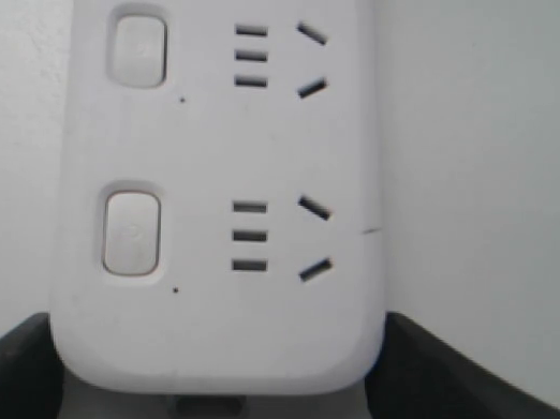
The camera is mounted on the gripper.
Q: If I poke the left side of the power strip, as seen in the image, does it move closer to the switch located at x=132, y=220? Return JSON.
A: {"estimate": "no"}
Q: In standard image pixel coordinates, would the check x(the power strip) > x(the switch) pass? Return JSON.
A: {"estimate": "yes"}
